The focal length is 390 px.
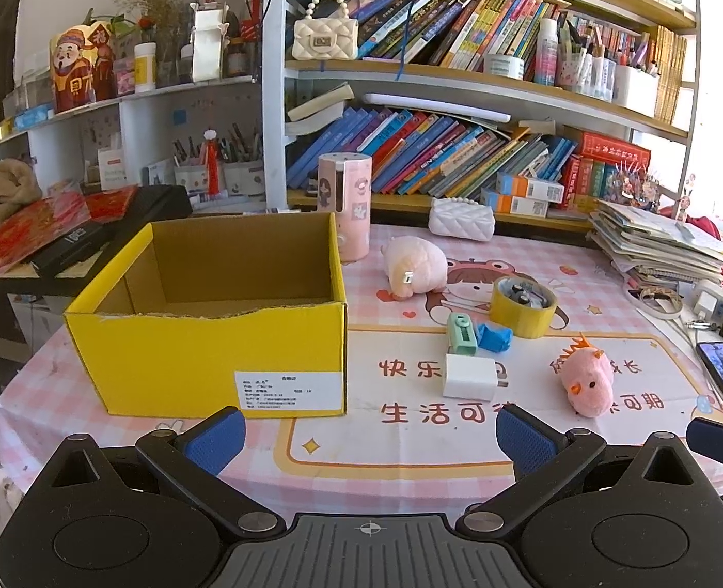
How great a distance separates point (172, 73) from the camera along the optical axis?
29.46 inches

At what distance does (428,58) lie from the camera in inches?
27.51

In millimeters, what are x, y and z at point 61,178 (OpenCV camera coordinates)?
(-967, -389, 919)

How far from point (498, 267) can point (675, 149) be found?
70.4 cm

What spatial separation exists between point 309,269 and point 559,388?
0.34 meters

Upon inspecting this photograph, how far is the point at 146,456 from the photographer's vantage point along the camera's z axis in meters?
0.08

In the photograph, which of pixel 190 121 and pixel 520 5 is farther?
pixel 190 121

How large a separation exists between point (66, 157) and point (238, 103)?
0.63 metres

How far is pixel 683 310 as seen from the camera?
502mm

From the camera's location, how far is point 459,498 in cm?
26.0

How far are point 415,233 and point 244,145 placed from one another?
0.53m

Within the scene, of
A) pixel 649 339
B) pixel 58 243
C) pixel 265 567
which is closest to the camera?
pixel 265 567

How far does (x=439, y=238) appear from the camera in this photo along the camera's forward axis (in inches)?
28.37

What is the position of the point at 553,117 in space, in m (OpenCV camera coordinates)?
(0.487, -0.462, 0.828)

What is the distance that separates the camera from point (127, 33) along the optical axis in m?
0.75

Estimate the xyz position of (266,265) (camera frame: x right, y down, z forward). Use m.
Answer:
(-0.124, -0.037, 0.493)

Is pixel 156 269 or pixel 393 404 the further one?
pixel 156 269

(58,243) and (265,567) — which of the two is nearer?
(265,567)

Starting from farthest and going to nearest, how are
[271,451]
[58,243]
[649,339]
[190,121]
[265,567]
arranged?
[190,121] → [58,243] → [649,339] → [271,451] → [265,567]

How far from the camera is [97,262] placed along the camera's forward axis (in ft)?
1.88

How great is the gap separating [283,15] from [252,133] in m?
0.40

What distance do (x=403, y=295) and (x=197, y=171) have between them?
708mm

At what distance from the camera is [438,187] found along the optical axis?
826 millimetres
